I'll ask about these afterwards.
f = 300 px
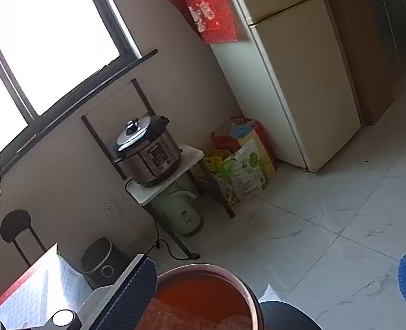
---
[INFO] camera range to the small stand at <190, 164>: 5 ft
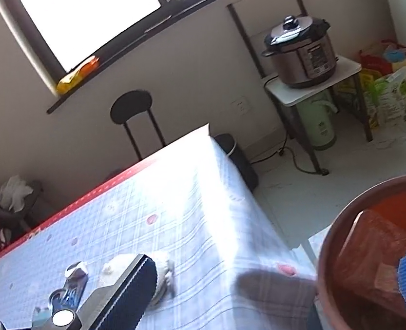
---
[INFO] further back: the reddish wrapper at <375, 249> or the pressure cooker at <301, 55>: the pressure cooker
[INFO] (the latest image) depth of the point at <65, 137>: 5 ft
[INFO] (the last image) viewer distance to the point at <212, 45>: 5 ft
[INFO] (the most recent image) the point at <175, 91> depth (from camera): 5 ft
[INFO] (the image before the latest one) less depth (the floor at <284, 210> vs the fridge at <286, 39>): the fridge
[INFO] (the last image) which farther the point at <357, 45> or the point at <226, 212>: the point at <357, 45>
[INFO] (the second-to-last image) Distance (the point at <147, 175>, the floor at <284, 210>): 2 ft
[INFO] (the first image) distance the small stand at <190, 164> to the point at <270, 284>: 2 ft
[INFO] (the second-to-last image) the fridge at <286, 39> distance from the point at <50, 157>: 4 ft
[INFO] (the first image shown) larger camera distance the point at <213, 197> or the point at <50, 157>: the point at <213, 197>
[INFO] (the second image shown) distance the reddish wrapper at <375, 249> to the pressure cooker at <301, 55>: 3 ft
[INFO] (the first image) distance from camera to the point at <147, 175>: 4 ft
